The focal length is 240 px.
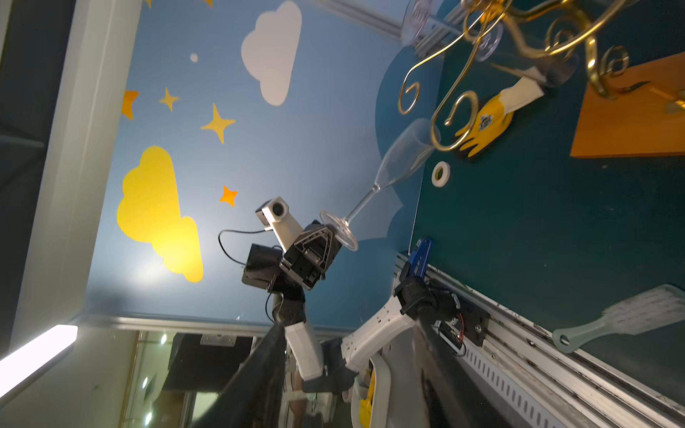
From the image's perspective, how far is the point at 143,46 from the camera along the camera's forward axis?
67.6cm

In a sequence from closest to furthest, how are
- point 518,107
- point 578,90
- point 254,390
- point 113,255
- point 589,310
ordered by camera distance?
1. point 254,390
2. point 589,310
3. point 578,90
4. point 518,107
5. point 113,255

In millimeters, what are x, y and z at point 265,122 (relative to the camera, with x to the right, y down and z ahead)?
(-249, -232, 772)

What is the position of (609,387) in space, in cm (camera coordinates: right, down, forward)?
(35.6, 23.5, 32.1)

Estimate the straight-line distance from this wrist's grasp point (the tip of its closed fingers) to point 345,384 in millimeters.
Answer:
591

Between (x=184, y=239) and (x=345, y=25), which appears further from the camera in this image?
(x=345, y=25)

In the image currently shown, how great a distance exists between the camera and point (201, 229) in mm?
744

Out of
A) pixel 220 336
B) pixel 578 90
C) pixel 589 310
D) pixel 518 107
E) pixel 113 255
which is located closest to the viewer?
pixel 589 310

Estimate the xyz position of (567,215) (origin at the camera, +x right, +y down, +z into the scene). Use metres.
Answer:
(0.373, 0.026, 0.400)

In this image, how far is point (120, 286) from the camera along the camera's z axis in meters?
0.70

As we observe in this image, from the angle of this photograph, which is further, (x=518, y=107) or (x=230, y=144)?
(x=230, y=144)

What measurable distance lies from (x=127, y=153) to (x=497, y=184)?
979 millimetres

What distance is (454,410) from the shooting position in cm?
6.3

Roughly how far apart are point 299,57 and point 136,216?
26.34 inches

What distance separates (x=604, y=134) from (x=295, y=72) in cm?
75.4

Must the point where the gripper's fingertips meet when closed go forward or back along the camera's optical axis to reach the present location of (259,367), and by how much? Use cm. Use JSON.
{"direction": "back", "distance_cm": 2.5}

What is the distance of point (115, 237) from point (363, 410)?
3.143ft

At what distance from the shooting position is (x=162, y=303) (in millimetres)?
727

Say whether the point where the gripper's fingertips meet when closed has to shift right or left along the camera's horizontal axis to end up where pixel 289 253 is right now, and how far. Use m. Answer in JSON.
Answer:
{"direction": "left", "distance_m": 0.093}

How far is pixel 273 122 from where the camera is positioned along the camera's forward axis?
2.549 ft

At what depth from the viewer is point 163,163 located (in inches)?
27.84

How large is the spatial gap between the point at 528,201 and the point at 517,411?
1.154 ft

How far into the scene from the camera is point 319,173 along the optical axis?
82.4 centimetres

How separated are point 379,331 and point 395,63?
0.81 m

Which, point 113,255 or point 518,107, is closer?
point 518,107

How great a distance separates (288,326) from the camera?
0.48 m

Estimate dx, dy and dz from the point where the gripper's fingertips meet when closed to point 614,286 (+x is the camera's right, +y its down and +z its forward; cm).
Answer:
(37.4, 6.3, 23.6)
